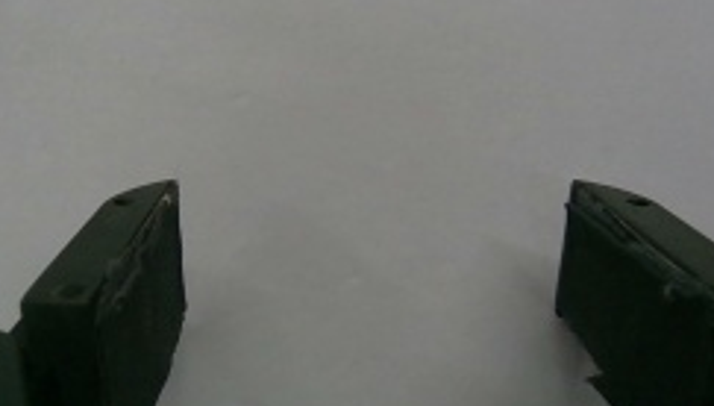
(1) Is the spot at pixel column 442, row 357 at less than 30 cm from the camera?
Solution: yep
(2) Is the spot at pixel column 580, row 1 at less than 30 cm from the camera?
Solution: yep
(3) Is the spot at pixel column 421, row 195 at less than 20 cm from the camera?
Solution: yep
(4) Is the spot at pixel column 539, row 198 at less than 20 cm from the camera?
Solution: yep
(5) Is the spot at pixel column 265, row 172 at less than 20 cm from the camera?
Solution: yep
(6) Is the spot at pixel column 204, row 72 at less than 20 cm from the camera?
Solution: yep
